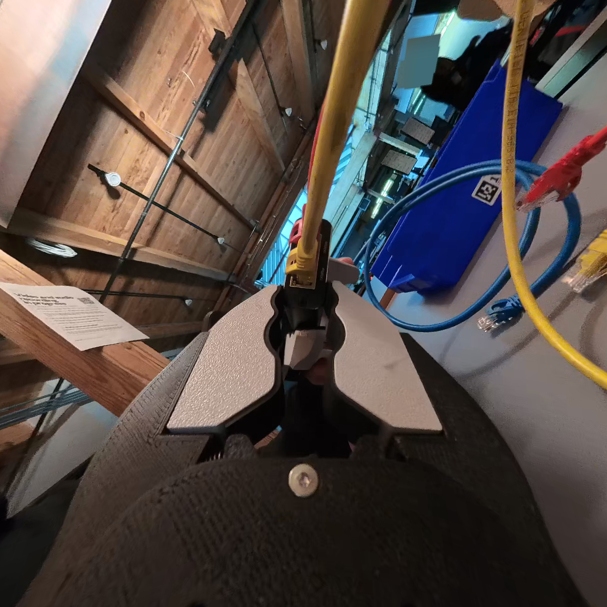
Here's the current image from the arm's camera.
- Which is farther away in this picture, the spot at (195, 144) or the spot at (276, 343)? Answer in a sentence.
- Between the spot at (276, 343) and the spot at (195, 144), the one that lies farther from the camera is the spot at (195, 144).
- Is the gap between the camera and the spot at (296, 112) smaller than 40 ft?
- Yep
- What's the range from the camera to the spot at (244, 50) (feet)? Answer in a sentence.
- The range from the camera to the spot at (244, 50) is 10.4 ft.
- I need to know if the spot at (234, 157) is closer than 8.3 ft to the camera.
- Nope
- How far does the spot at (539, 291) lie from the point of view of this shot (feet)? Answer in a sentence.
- The spot at (539, 291) appears at a camera distance of 0.6 ft.
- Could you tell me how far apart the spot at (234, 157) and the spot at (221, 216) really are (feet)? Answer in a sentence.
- The distance of the spot at (234, 157) from the spot at (221, 216) is about 3.2 ft.
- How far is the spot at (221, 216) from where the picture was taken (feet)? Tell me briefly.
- The spot at (221, 216) is at a depth of 14.8 ft.
